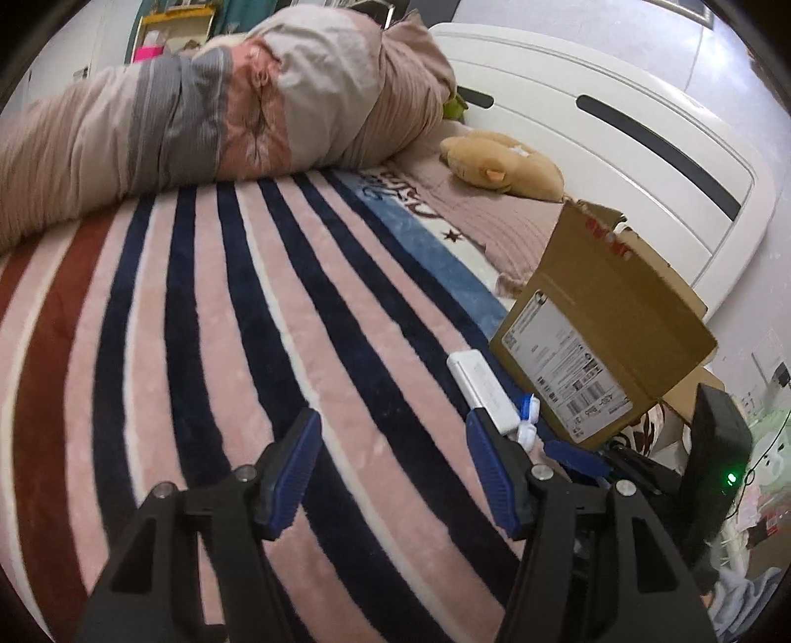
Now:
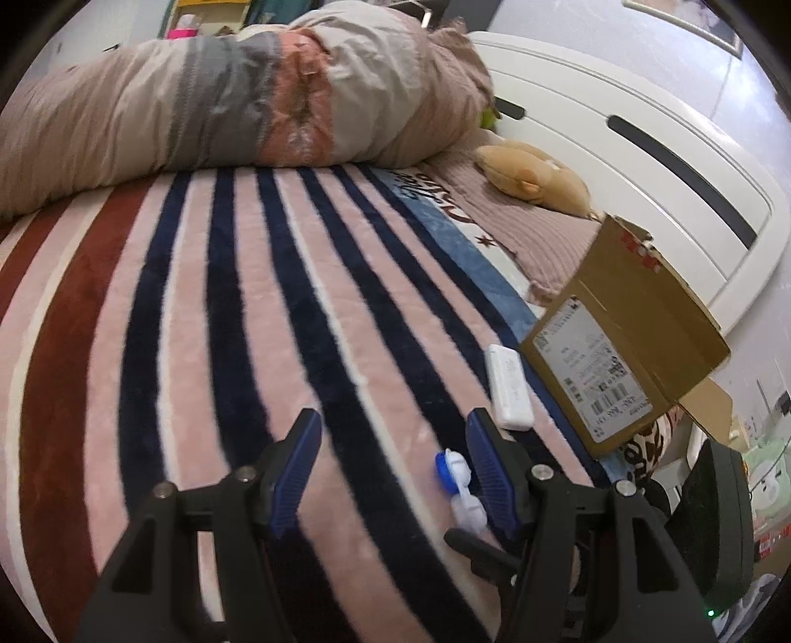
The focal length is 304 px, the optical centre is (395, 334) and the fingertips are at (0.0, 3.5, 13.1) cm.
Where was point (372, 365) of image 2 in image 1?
[324, 380]
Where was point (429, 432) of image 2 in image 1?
[385, 444]
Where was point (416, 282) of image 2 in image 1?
[375, 287]
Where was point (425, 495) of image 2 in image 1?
[382, 510]
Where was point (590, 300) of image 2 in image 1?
[557, 295]
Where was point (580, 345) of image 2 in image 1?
[551, 343]
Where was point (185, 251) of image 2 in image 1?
[147, 278]
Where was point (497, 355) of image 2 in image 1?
[461, 360]
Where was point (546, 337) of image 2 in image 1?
[514, 335]
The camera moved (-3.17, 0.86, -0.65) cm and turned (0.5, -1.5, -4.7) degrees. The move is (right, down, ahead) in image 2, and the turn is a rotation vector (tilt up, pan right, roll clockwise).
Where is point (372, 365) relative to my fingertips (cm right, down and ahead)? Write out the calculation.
In image 1: (324, 380)
Lens distortion: small
Corrected for the turn = (324, 380) rotated by (-0.5, 1.5, 4.7) degrees = (329, 377)
Parallax in x = 329 - 372 = -43 px
Pixels from centre = 329 - 395 = -66 px
Depth = (focal length * move right - pixels from centre * move ahead) / parallax = (304 * (-3.17) - (-66) * (-0.65)) / (-43) = (-963.68 - 42.9) / (-43) = -1006.58 / (-43) = 23.4 cm
Right of the camera = (x - centre x) * depth / focal length = (372 - 395) * 23.4 / 304 = -1.8 cm
Down from the camera = (y - centre y) * depth / focal length = (365 - 334) * 23.4 / 304 = 2.4 cm
Offset = (right, down, depth) - fingertips = (-1.8, 2.4, 23.4) - (0.0, 3.5, 13.1) = (-1.8, -1.1, 10.3) cm
Between the fingers? no
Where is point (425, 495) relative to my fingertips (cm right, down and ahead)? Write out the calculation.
In image 1: (382, 510)
Lens distortion: too large to triangulate
Depth: about 17.2 cm
Right of the camera: about 1.9 cm
Down from the camera: about 10.2 cm
Offset = (right, down, depth) - fingertips = (1.9, 10.2, 17.2) - (0.0, 3.5, 13.1) = (1.9, 6.7, 4.1) cm
Between the fingers? no
